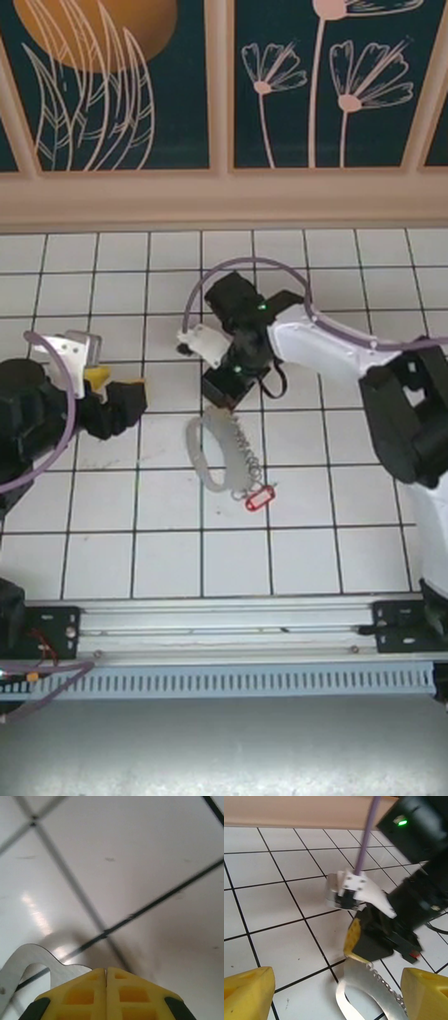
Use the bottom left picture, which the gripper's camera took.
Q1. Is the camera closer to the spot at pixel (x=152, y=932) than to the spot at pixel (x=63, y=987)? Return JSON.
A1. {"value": false}

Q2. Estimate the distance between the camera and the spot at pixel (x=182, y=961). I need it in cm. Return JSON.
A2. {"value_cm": 12.4}

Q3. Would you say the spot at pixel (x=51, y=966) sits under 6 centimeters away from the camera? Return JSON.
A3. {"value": false}

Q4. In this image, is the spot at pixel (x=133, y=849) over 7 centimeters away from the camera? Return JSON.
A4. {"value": true}

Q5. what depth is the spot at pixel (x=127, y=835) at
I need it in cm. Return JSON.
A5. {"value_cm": 12.4}

